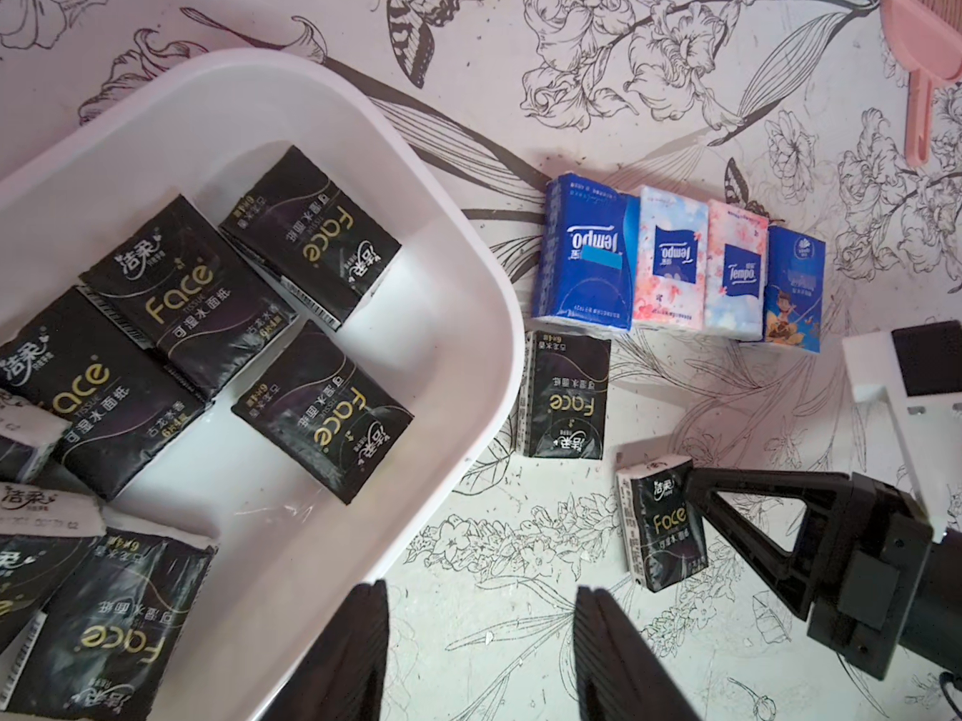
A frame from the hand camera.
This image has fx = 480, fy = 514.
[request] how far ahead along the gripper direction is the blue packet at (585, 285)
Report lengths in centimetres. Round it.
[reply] Roughly 17cm
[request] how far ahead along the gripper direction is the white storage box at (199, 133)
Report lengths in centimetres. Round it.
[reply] Roughly 13cm
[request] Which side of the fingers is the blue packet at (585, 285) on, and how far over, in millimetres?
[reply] Right by 53mm
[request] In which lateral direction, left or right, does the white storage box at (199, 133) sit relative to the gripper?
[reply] Left
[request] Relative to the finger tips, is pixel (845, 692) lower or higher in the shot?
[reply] Lower
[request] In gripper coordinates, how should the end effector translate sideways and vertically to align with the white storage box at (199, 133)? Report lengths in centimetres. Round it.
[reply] Left by 11cm and up by 7cm
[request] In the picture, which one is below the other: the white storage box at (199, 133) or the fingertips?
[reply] The fingertips
